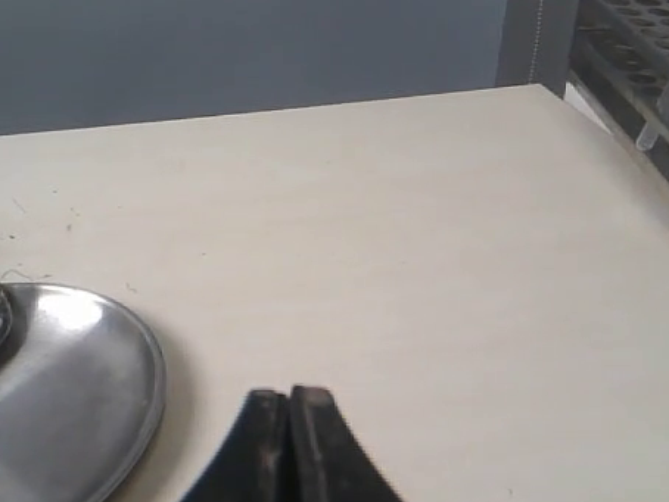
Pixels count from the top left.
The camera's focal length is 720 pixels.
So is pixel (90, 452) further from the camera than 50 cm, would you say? no
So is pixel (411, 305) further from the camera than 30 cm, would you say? yes
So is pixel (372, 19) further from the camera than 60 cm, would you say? yes
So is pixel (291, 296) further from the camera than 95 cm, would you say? no
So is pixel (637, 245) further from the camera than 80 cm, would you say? no
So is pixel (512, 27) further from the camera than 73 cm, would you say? yes
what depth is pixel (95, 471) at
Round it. 33 cm
